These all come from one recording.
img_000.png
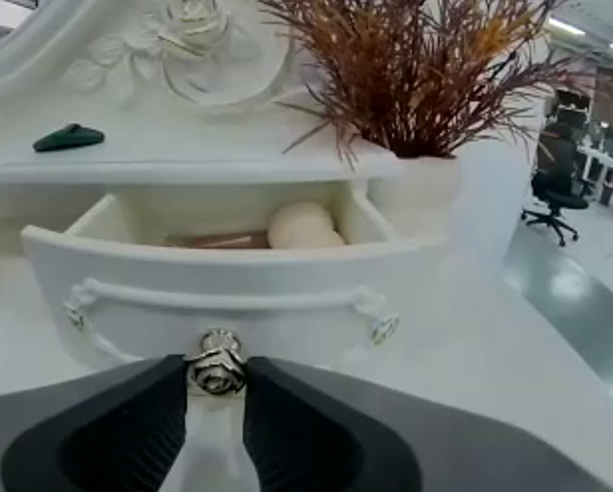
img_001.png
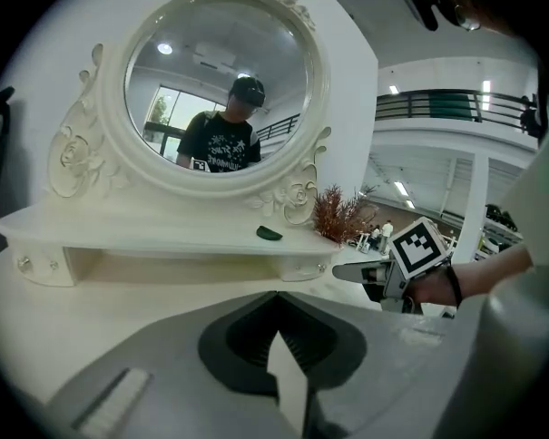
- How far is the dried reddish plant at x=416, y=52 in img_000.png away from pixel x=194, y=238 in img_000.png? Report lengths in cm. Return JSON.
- {"estimate_cm": 18.3}
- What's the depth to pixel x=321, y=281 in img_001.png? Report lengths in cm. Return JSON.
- {"estimate_cm": 32.6}
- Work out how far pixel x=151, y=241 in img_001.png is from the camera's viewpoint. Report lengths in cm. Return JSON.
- {"estimate_cm": 14.4}
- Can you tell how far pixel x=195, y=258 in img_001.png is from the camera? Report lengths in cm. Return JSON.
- {"estimate_cm": 26.8}
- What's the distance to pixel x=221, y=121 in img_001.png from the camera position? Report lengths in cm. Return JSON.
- {"estimate_cm": 25.4}
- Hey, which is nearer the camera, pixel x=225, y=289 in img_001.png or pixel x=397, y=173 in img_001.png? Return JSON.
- {"estimate": "pixel x=225, y=289 in img_001.png"}
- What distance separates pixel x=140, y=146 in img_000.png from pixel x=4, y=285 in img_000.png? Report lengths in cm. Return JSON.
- {"estimate_cm": 15.4}
